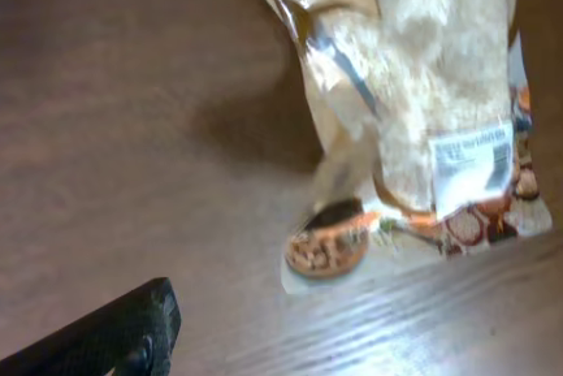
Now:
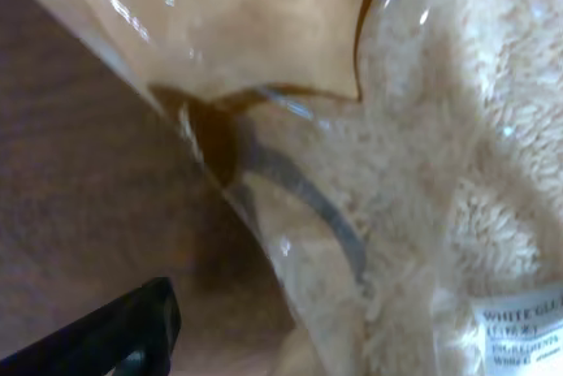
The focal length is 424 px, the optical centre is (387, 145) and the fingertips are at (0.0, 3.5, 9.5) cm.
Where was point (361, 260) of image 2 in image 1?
[374, 108]
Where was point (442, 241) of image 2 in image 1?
[416, 103]
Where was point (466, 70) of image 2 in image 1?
[433, 8]
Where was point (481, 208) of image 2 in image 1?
[438, 88]
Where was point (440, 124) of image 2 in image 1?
[419, 37]
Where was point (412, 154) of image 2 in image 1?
[405, 52]
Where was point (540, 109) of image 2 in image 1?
[472, 35]
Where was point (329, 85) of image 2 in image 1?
[363, 6]
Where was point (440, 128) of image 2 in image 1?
[419, 39]
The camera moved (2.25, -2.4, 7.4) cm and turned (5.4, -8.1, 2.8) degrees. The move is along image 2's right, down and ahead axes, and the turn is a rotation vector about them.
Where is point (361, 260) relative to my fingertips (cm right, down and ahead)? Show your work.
Same point in image 1: (374, 108)
Lens distortion: small
With the camera's turn undone = (374, 108) rotated by (-5.4, 8.1, -2.8) degrees = (433, 147)
Parallax in y = 147 - 260 = -113 px
Pixels from centre = 147 - 145 = 2 px
Depth = (focal length * move down - pixels from centre * move ahead) / parallax = (424 * (-2.4) - 2 * 7.4) / (-113) = (-1017.6 - 14.8) / (-113) = -1032.4 / (-113) = 9.1 cm
Right of the camera = (x - centre x) * depth / focal length = (361 - 387) * 9.1 / 424 = -0.6 cm
Down from the camera = (y - centre y) * depth / focal length = (260 - 145) * 9.1 / 424 = 2.5 cm
Offset = (right, down, depth) - fingertips = (-0.6, 2.5, 9.1) - (0.0, 3.5, 9.5) = (-0.6, -1.0, -0.4) cm
Between the fingers? maybe
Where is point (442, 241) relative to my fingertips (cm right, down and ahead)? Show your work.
Same point in image 1: (416, 103)
Lens distortion: small
With the camera's turn undone = (416, 103) rotated by (-5.4, 8.1, -2.8) degrees = (476, 140)
Parallax in y = 140 - 241 = -101 px
Pixels from centre = 140 - 145 = -5 px
Depth = (focal length * move down - pixels from centre * move ahead) / parallax = (424 * (-2.4) - (-5) * 7.4) / (-101) = (-1017.6 - (-37)) / (-101) = -980.6 / (-101) = 9.7 cm
Right of the camera = (x - centre x) * depth / focal length = (442 - 387) * 9.7 / 424 = 1.3 cm
Down from the camera = (y - centre y) * depth / focal length = (241 - 145) * 9.7 / 424 = 2.2 cm
Offset = (right, down, depth) - fingertips = (1.3, 2.2, 9.7) - (0.0, 3.5, 9.5) = (1.3, -1.3, 0.2) cm
Between the fingers? maybe
